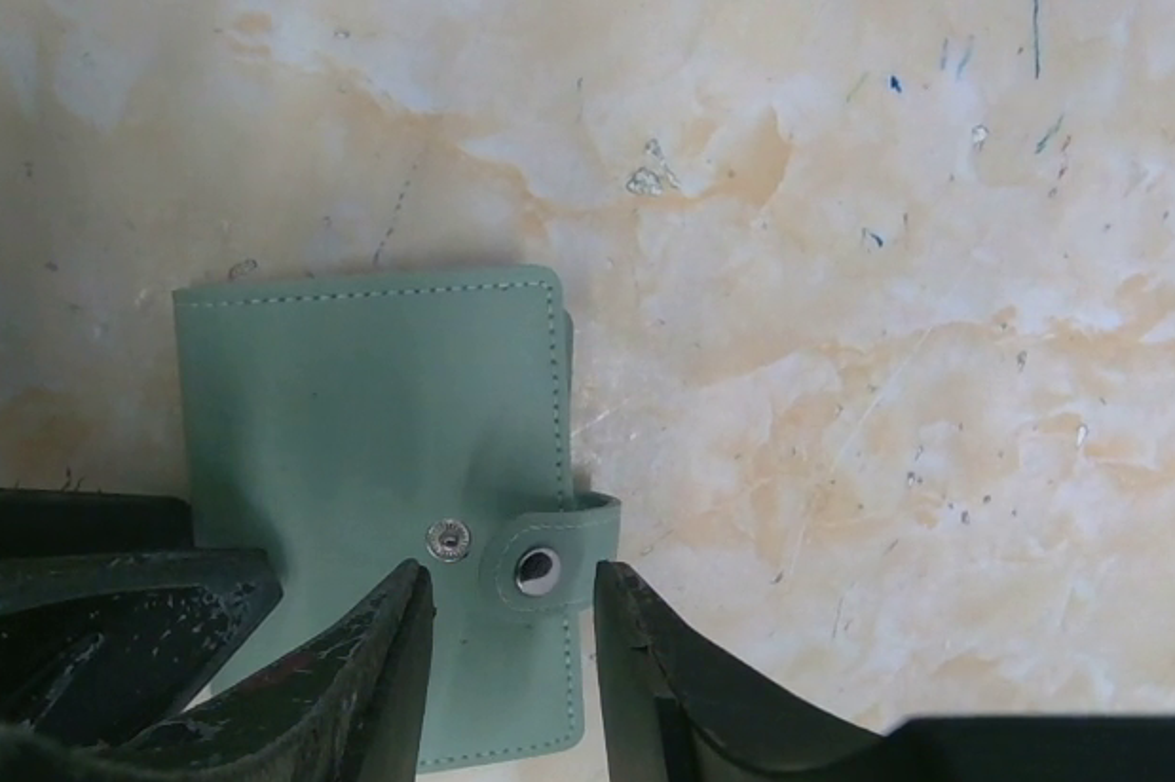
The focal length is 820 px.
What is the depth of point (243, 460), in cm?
15.5
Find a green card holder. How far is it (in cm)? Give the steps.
Location: (378, 384)
Edges: (199, 537), (617, 504)
Apparent span = sqrt((617 - 199)^2 + (537 - 504)^2) = 419 px
Physical span: about 8.5 cm
Distance = focal length * physical span / apparent span = 820 * 8.5 / 419 = 16.6 cm
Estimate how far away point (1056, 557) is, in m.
0.225
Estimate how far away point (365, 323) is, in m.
0.153
